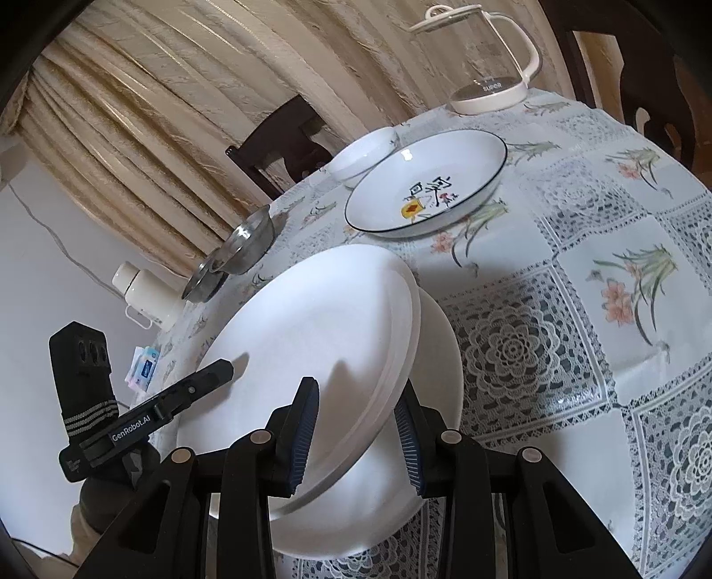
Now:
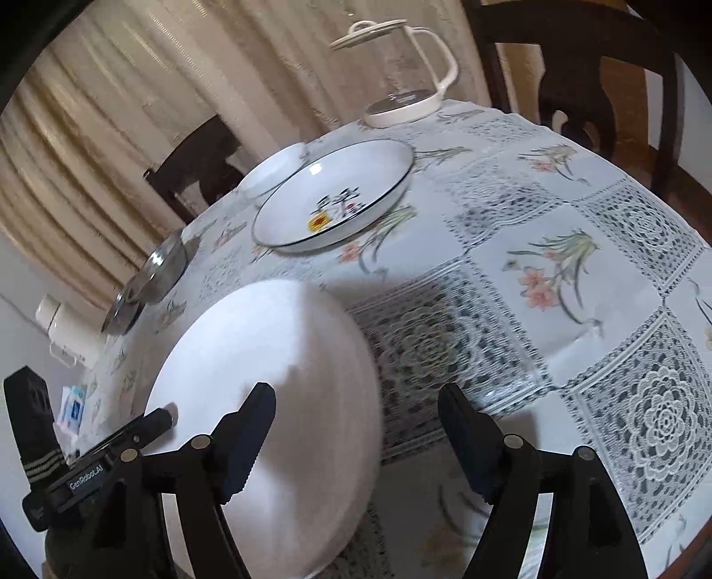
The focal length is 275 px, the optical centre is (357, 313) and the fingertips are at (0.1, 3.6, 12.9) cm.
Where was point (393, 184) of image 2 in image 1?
[489, 179]
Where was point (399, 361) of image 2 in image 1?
[483, 358]
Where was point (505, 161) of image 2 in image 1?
[592, 162]
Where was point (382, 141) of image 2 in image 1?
[472, 132]
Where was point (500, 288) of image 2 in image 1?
[583, 297]
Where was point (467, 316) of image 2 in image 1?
[550, 321]
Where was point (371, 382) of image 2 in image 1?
[454, 374]
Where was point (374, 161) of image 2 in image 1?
[466, 152]
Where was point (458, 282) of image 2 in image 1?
[544, 286]
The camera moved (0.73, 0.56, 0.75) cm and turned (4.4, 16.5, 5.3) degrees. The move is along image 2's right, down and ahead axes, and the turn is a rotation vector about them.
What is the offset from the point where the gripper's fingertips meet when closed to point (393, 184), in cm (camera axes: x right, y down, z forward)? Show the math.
Same point in image 1: (489, 179)
Lens distortion: too large to triangulate
Depth by eye ≈ 24.3 cm
Right of the camera ≈ 3.5 cm
Down from the camera ≈ -12.4 cm
From the fingertips = (right, down, depth) − fingertips = (3.5, -12.4, 24.3) − (0.1, 3.6, 12.9) = (3.4, -16.0, 11.4) cm
Would the fingertips close on that exact spot? no
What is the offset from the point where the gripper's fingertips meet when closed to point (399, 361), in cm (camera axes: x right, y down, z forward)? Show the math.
Same point in image 1: (483, 358)
Lens distortion: small
Without the rotation = (483, 358) rotated by (-4.4, -16.5, -5.3) degrees = (401, 368)
Shift in y = 368 − 361 = 7 px, too small to triangulate
Depth by eye ≈ 14.5 cm
Right of the camera = (x − centre x) × depth / focal length = (399 − 357) × 14.5 / 275 = 2.2 cm
Down from the camera = (y − centre y) × depth / focal length = (361 − 313) × 14.5 / 275 = 2.5 cm
From the fingertips = (right, down, depth) − fingertips = (2.2, 2.5, 14.5) − (0.1, 3.6, 12.9) = (2.1, -1.1, 1.6) cm
Would the fingertips close on that exact spot? no
